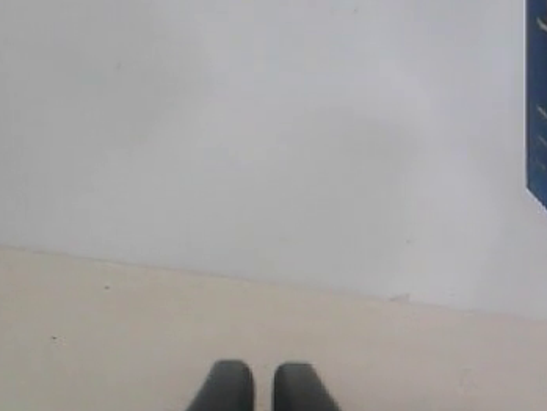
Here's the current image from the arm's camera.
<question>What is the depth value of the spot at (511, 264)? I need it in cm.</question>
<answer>It's about 78.2 cm away.</answer>
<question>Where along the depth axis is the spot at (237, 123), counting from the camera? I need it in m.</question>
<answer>Around 0.680 m.</answer>
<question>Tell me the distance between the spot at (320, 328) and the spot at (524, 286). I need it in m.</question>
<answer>I'd say 0.242 m.</answer>
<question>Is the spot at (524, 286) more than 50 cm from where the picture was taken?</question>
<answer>yes</answer>
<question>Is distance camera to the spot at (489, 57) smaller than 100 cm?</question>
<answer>yes</answer>
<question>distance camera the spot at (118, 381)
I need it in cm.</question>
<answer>I'd say 54.3 cm.</answer>
